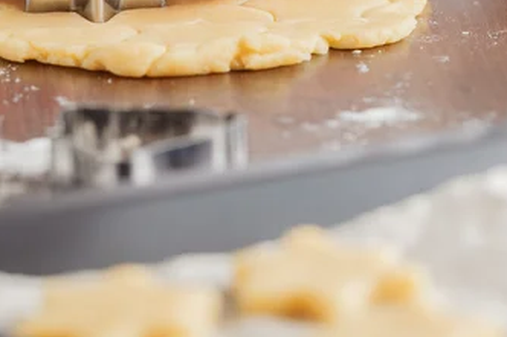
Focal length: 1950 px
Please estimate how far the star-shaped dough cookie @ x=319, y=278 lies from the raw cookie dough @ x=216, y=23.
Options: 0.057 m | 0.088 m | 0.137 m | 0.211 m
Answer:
0.211 m
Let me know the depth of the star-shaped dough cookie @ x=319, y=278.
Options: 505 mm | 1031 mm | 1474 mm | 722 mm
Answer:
505 mm
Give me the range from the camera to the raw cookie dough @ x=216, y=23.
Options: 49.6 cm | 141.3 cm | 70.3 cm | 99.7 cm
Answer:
70.3 cm
